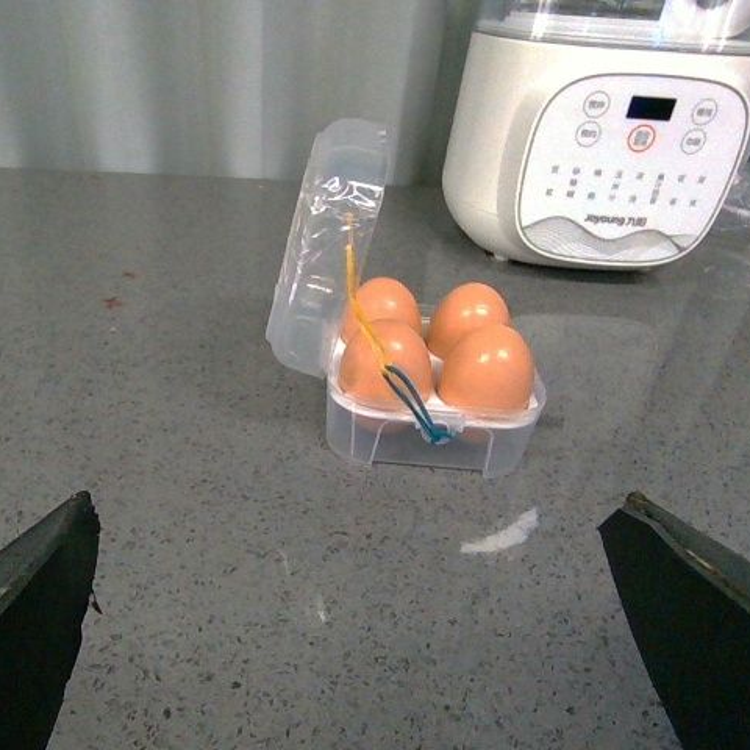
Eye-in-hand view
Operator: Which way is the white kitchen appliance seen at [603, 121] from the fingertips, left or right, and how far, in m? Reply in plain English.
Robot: The lateral offset of the white kitchen appliance seen at [603, 121] from the gripper fingertips is 0.198 m right.
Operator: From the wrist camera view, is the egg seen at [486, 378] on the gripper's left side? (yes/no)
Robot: no
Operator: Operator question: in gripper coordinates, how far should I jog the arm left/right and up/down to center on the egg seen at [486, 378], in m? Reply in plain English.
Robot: The sideways and vertical offset from the gripper's axis to the egg seen at [486, 378] is 0.072 m right and 0.061 m down.
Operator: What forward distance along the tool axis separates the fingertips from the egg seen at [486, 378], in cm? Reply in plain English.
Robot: Counting only the direction the gripper points, the egg seen at [486, 378] is ahead of the jaw tips by 15.3 cm.
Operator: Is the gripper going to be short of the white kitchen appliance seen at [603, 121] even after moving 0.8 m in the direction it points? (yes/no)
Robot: no
